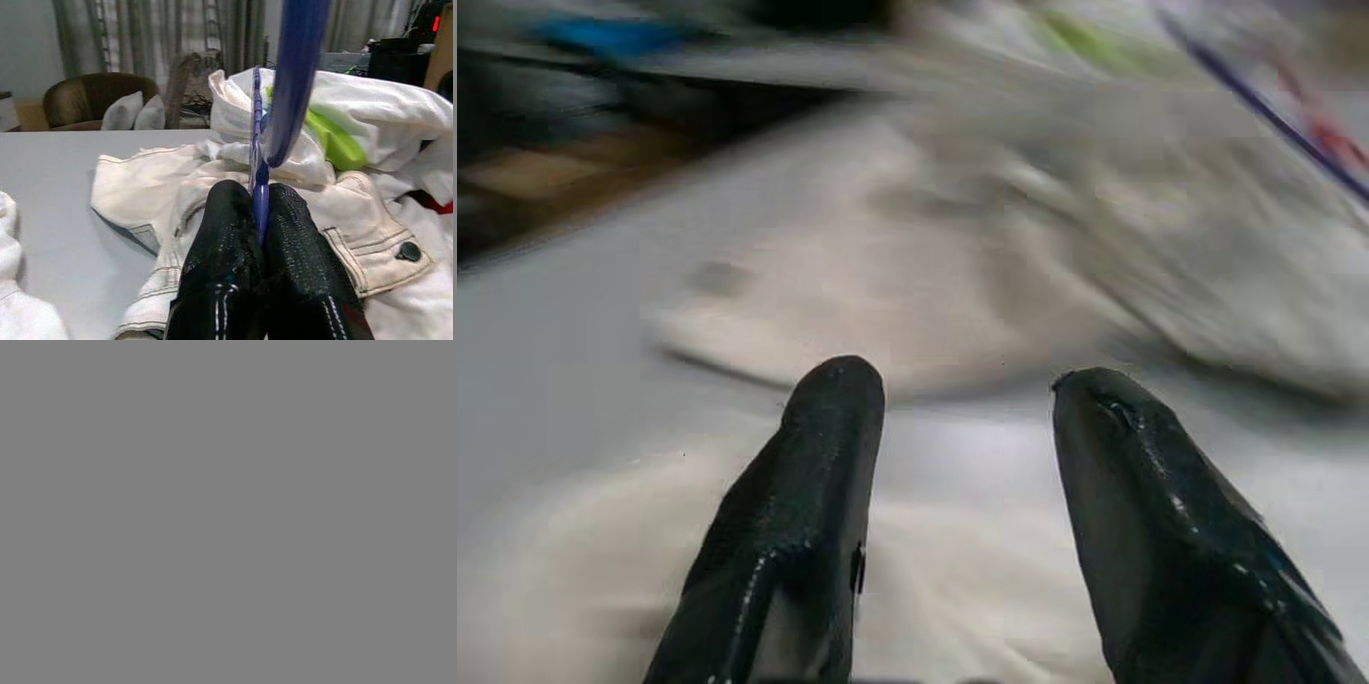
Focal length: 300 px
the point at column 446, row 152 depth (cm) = 30
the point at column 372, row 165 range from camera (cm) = 33
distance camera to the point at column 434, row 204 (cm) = 32
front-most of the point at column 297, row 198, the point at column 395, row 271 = point at column 297, row 198
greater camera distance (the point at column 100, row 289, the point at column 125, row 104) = point at column 125, row 104
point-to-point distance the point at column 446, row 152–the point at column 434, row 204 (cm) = 6
